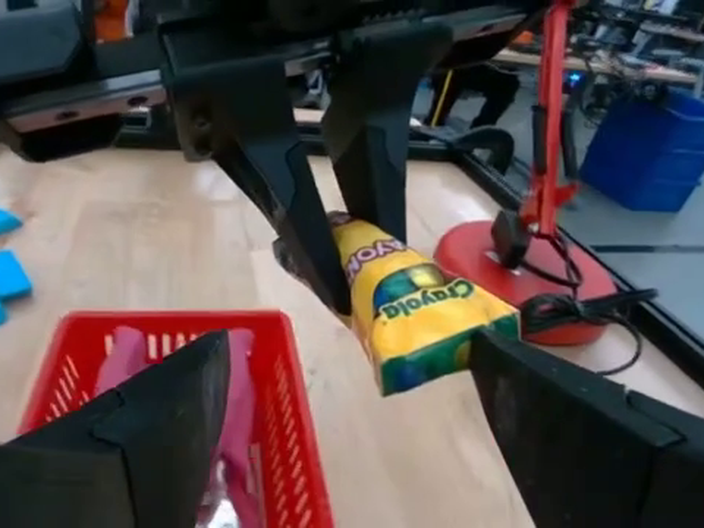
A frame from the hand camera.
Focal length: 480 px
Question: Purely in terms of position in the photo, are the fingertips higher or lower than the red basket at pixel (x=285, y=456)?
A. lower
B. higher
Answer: B

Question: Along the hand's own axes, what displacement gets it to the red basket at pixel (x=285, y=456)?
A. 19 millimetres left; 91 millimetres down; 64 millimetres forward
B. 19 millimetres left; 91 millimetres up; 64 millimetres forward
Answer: A

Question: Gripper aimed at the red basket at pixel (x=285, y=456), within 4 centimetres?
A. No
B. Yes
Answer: A

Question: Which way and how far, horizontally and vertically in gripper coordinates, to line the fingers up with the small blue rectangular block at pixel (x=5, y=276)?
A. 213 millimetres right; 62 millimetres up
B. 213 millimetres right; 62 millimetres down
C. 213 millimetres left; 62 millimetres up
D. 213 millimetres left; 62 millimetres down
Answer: D

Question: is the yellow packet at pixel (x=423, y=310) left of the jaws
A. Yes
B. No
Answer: B

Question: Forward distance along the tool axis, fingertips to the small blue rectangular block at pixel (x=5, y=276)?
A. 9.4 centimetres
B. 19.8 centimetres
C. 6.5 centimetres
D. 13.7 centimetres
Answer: B

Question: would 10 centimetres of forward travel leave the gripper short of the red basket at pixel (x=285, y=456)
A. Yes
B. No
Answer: B

